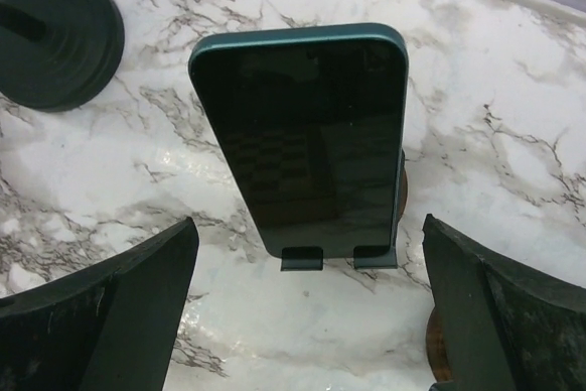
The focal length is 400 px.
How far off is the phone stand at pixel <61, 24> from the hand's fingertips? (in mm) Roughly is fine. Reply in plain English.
The gap between the jaw tips and the phone stand at pixel <61, 24> is about 276 mm.
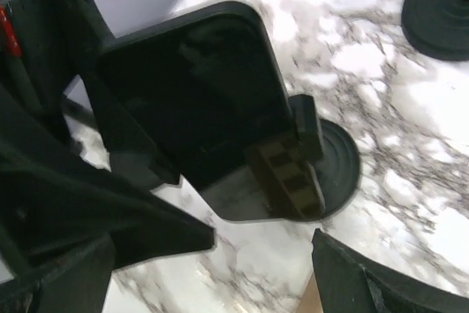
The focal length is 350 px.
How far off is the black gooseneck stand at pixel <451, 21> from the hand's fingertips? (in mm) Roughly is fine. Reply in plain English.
The gap between the jaw tips and the black gooseneck stand at pixel <451, 21> is about 339 mm.
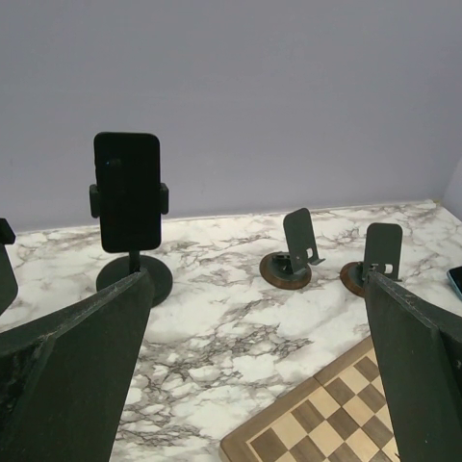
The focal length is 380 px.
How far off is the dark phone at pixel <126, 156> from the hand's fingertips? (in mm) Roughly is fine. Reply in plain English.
The gap between the jaw tips and the dark phone at pixel <126, 156> is about 335 mm.
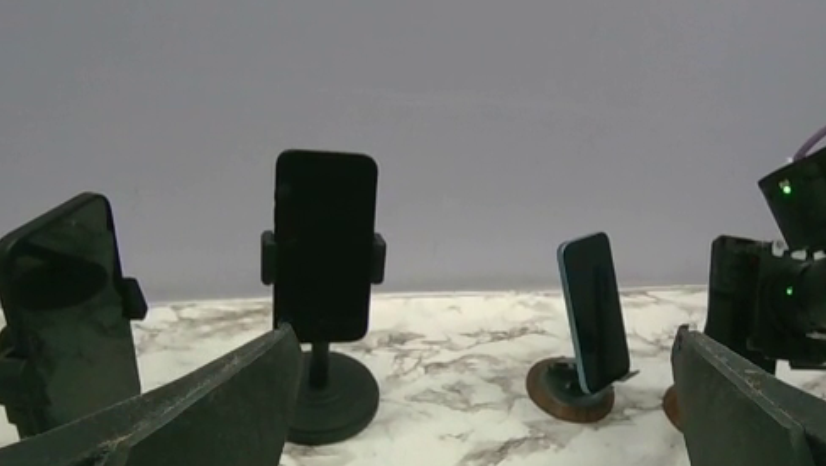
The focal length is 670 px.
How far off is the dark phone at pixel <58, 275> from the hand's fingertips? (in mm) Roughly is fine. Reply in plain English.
The gap between the jaw tips and the dark phone at pixel <58, 275> is about 275 mm.
